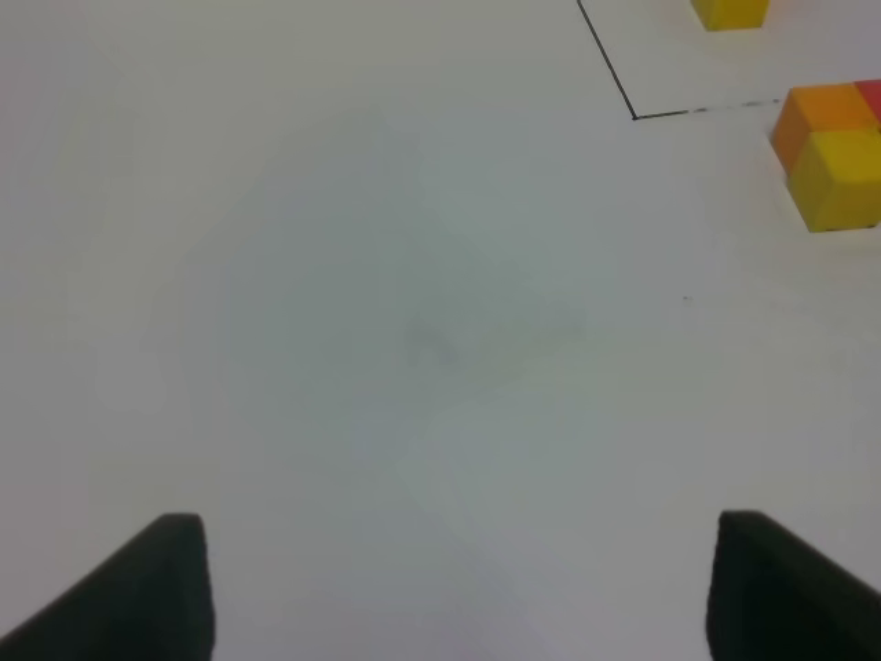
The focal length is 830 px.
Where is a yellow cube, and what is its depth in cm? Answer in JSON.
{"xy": [836, 172], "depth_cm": 45.0}
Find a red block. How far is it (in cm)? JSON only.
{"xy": [870, 88], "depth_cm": 48.5}
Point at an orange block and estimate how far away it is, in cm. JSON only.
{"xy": [823, 106], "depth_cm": 47.9}
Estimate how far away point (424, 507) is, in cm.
37.9
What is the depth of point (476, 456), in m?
0.394
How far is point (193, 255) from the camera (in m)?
0.473
